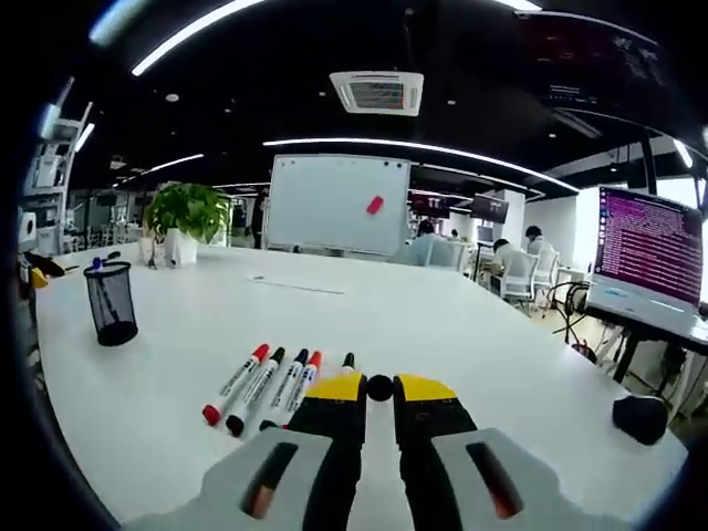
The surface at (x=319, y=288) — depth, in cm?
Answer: Depth: 57.0 cm.
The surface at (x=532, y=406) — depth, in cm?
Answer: Depth: 17.4 cm.
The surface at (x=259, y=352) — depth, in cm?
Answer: Depth: 23.3 cm.
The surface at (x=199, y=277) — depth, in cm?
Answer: Depth: 52.7 cm.
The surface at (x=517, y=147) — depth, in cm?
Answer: Depth: 307.1 cm.
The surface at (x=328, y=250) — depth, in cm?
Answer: Depth: 145.7 cm.
